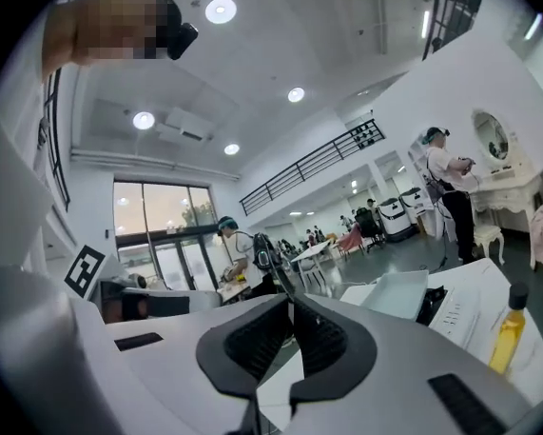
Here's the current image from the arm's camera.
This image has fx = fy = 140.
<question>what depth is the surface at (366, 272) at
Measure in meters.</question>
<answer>The depth is 2.099 m.</answer>
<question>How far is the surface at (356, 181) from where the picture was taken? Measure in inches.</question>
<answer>Roughly 163.4 in.</answer>
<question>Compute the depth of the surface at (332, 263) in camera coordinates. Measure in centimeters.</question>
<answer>Roughly 342.3 cm.</answer>
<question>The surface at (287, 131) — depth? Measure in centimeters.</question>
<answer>455.8 cm or so.</answer>
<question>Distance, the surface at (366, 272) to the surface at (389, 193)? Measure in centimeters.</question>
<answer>Somewhere around 235.6 cm.</answer>
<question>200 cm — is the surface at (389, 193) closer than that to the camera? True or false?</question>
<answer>false</answer>
